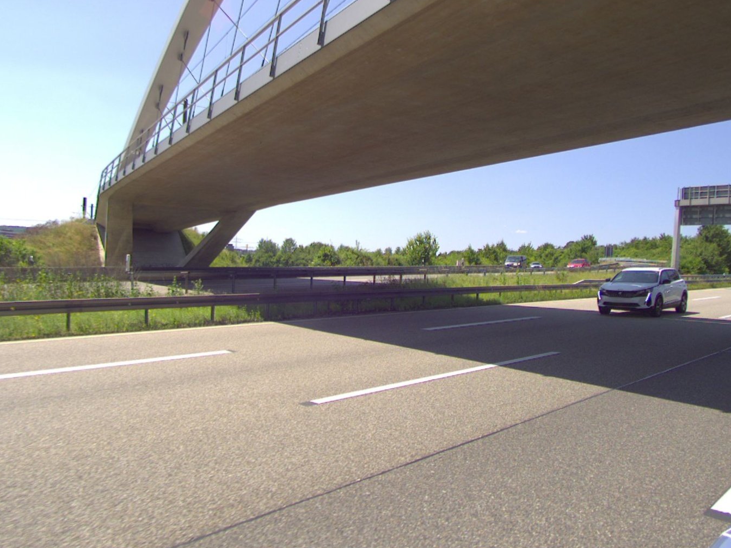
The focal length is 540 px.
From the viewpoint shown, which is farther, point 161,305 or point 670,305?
point 670,305

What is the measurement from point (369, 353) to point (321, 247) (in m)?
38.6

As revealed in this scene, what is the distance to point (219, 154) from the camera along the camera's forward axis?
67.9 feet

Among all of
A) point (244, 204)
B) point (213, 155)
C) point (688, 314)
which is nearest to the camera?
point (688, 314)

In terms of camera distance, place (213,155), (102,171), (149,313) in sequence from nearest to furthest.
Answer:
(149,313), (213,155), (102,171)

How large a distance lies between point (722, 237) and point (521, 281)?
55208mm

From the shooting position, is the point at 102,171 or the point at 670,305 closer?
the point at 670,305

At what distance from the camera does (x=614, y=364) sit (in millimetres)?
8955

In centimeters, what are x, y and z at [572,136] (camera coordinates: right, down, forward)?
(641, -413, 1767)

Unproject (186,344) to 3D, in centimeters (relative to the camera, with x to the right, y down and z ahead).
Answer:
(-353, 134, 1036)

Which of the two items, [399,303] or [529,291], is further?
[529,291]

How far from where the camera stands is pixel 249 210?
40356 millimetres

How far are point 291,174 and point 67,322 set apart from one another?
598 inches

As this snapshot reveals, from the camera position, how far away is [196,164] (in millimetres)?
22697

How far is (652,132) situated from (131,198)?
29.7 metres

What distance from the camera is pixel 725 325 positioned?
15.8 meters

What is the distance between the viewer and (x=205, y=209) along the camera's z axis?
42.3 m

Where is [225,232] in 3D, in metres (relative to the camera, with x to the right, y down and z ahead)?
(-11.33, -3.24, 42.57)

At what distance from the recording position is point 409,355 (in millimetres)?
9527

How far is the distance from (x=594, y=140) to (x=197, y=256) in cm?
3472

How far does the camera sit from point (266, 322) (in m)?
14.8

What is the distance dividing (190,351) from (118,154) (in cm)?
2386

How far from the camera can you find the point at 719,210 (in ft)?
175
